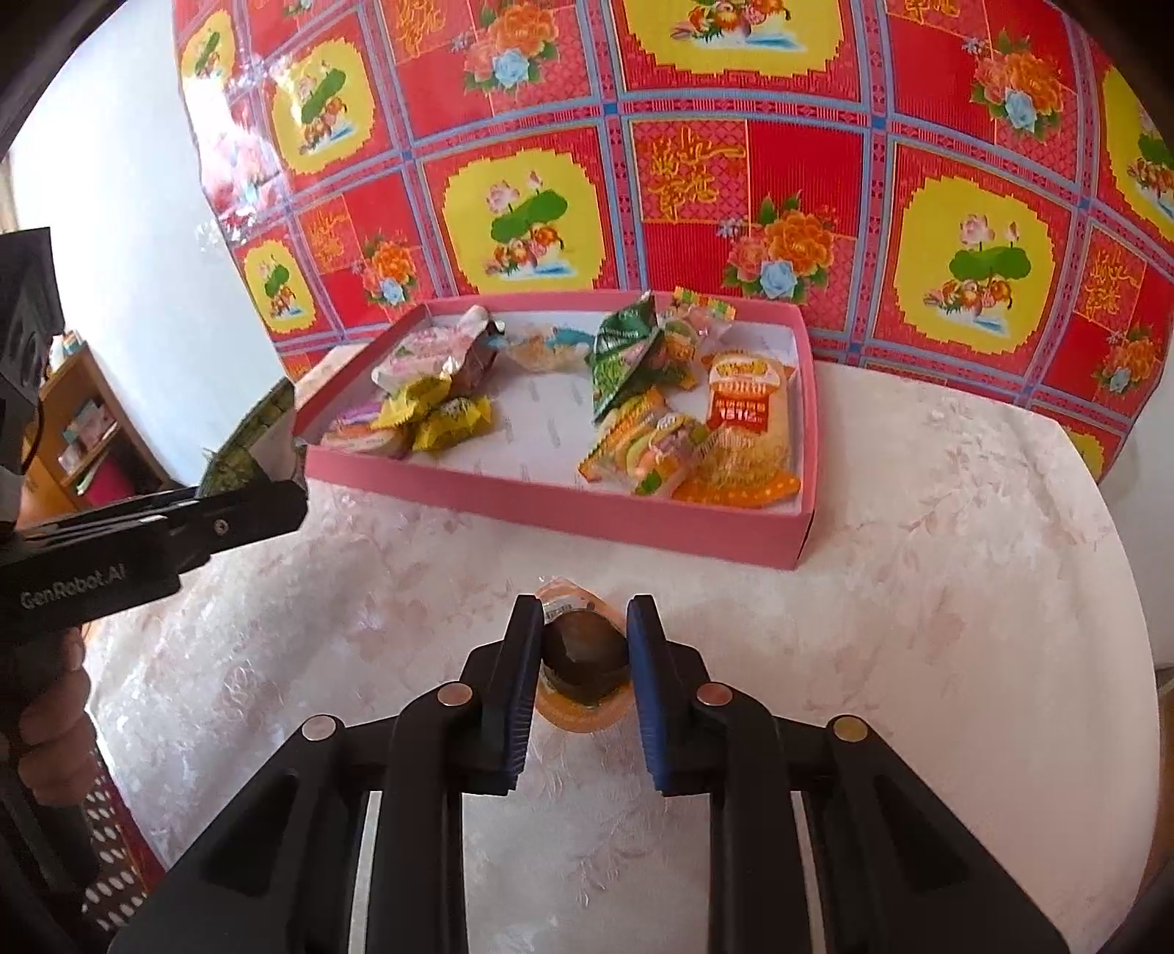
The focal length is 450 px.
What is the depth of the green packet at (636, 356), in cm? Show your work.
Actual span ≈ 3.8 cm
Edges: (590, 359), (666, 355)
Span in the image = sqrt((666 - 590)^2 + (359 - 355)^2) = 76 px
Distance from the camera = focal length * actual span / span in the image = 450 * 3.8 / 76 = 22.5 cm
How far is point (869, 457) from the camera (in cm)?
18.6
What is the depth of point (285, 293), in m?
0.347
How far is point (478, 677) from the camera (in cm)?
8.6
